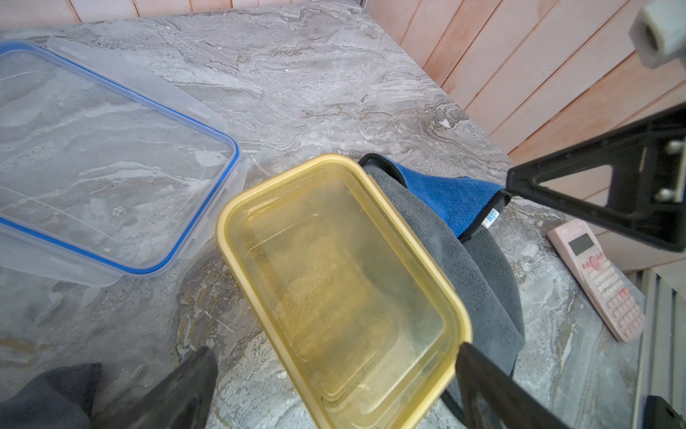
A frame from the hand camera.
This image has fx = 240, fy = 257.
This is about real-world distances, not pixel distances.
Distance between point <104, 95> and point <598, 90> please
=> 63.5 cm
What is the depth value of point <488, 242>?
=> 29.5 cm
Estimate the camera's range to point <487, 111>.
=> 46.0 cm
please estimate depth for point <598, 90>
=> 35.6 cm
How far does point <81, 210> lie from the point of view of this shot?
=> 19.3 cm
Give me the range from the camera to point <104, 95>.
=> 23.9 cm
camera to point <143, 298> distance pls
=> 18.1 cm
